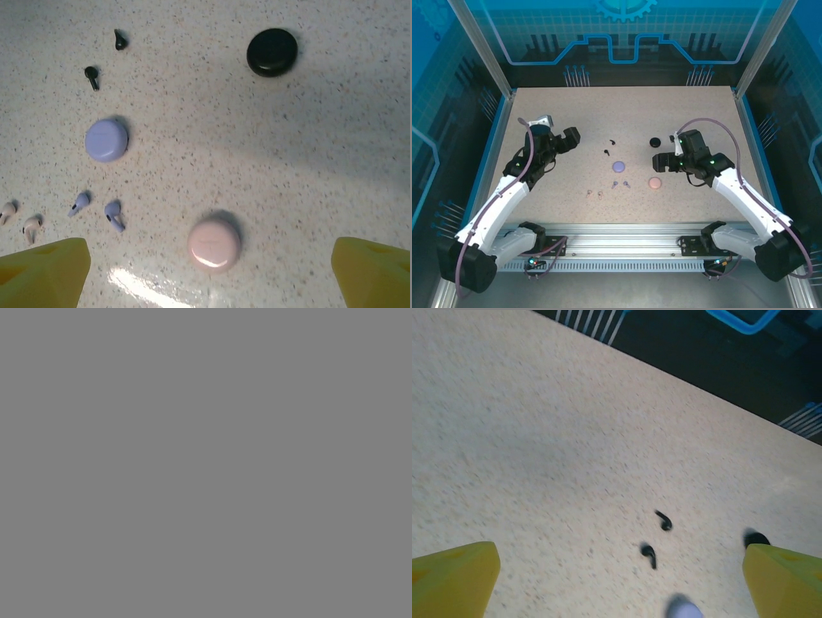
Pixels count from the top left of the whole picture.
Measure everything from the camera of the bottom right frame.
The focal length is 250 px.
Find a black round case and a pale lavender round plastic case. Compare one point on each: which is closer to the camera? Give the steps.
Black round case: pixel (756, 537), depth ~ 41.8 cm
Pale lavender round plastic case: pixel (684, 609), depth ~ 30.8 cm
Comparison: 30.8 < 41.8
Closer: pale lavender round plastic case
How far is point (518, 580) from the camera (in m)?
0.264
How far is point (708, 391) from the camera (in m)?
0.592
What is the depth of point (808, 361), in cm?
51.1
